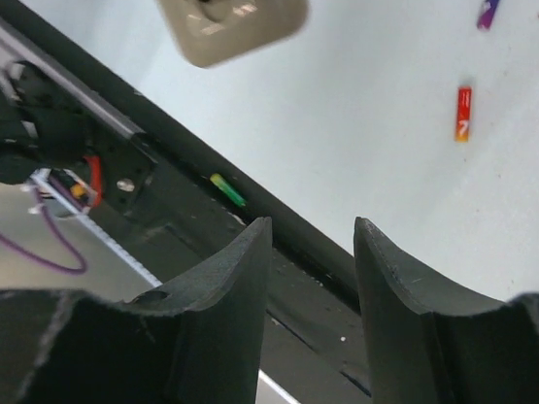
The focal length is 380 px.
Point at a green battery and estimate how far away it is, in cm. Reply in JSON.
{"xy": [217, 179], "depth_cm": 38.3}
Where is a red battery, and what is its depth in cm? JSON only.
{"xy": [464, 93], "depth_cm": 30.5}
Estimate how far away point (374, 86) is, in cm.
32.9
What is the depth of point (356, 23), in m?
0.326
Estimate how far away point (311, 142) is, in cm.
35.3
